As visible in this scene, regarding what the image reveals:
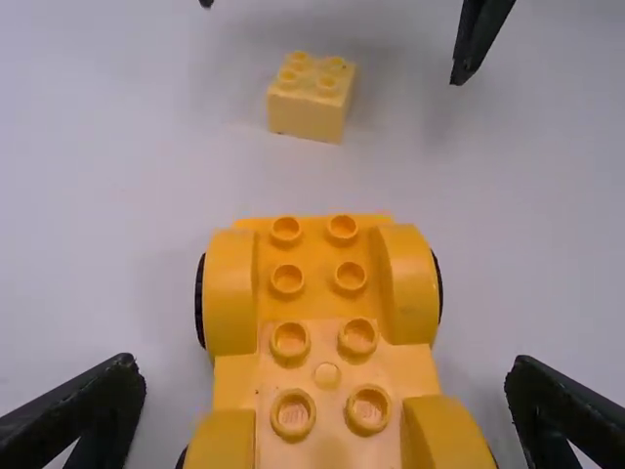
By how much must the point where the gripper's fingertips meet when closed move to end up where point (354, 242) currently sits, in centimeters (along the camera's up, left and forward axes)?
(3.3, -0.9, 1.3)

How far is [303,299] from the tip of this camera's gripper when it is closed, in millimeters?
20

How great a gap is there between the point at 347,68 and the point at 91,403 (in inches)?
5.86

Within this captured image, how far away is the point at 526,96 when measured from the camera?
197 millimetres

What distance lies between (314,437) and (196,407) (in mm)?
38

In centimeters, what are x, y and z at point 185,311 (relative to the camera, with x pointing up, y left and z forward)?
(-2.2, 4.1, 11.5)

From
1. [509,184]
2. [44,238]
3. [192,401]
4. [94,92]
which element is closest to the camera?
[192,401]

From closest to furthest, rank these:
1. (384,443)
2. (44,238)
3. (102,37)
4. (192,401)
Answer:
(384,443) → (192,401) → (44,238) → (102,37)

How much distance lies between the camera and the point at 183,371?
0.104 m

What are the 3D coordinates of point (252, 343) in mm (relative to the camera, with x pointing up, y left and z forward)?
(-24, 16, 87)

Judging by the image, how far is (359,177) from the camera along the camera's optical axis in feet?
0.504

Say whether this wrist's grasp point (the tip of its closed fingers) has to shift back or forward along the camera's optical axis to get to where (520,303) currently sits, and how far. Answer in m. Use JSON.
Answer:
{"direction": "forward", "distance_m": 0.028}

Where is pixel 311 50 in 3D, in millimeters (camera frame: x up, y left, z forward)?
(106, 6, 213)

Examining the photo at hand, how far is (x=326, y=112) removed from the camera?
0.154m

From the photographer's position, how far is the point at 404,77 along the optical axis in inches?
7.93

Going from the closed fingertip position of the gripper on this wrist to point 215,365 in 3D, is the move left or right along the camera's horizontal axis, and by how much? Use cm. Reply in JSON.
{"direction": "left", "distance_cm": 2.4}

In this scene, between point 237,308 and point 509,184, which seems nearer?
point 237,308

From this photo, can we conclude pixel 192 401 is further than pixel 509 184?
No

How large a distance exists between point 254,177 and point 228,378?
0.086 m

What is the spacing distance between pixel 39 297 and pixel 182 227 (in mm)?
47

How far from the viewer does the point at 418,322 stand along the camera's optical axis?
9.0 cm

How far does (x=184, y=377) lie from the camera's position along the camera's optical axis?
103 millimetres

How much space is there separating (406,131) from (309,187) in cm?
5.8

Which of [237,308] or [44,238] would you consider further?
[44,238]

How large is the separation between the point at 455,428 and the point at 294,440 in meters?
0.032

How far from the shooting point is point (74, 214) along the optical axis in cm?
13.4

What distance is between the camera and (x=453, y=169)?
16.0cm
